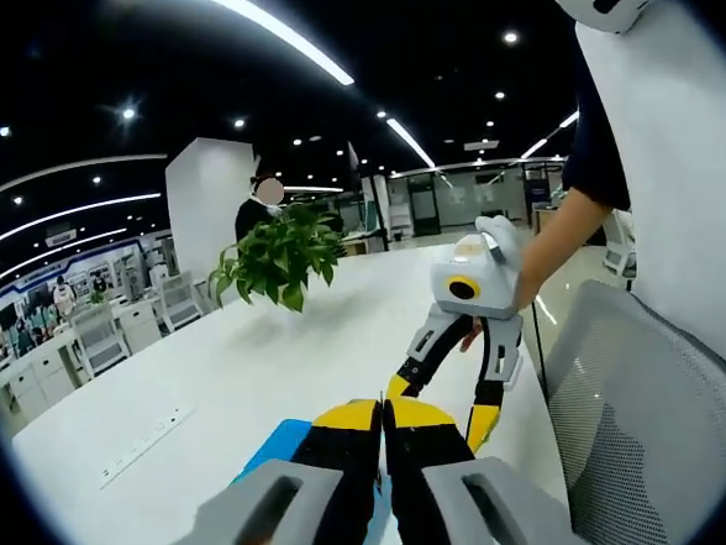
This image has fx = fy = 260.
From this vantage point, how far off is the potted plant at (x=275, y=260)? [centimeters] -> 60.1
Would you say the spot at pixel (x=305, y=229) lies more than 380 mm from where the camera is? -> yes
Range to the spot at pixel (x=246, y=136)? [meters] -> 3.341
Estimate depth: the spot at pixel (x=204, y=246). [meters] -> 2.827
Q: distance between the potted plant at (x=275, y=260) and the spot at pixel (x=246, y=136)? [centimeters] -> 378.8
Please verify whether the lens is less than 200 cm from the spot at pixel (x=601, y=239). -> no
